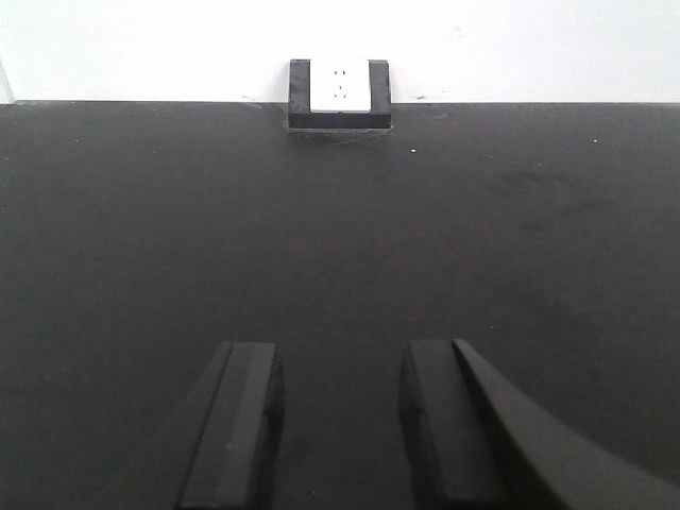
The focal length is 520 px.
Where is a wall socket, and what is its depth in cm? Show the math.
Position in the image: (338, 80)
Opposite edges: (309, 85), (370, 85)
Size in pixels = 370 - 309 = 61 px
Physical size ≈ 8.5 cm
Distance = focal length · physical size / size in pixels = 520 · 8.5 / 61 = 72.5 cm
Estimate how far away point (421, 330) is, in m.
0.451
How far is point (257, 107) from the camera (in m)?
0.787
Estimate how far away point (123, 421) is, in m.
0.379
